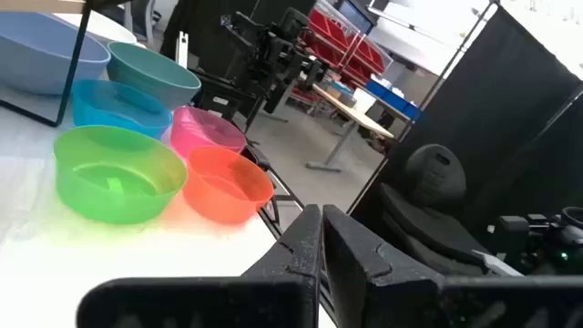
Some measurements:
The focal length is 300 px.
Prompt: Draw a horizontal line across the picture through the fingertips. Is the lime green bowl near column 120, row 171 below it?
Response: No.

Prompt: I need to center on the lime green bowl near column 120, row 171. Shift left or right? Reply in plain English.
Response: Left, that's it.

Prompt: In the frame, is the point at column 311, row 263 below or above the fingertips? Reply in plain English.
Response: In the frame, the point at column 311, row 263 is below the fingertips.

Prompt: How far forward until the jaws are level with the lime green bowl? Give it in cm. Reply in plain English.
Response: Something like 23.2cm.

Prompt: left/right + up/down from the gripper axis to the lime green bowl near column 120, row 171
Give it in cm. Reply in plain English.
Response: Move 22.0cm left and 6.9cm down.

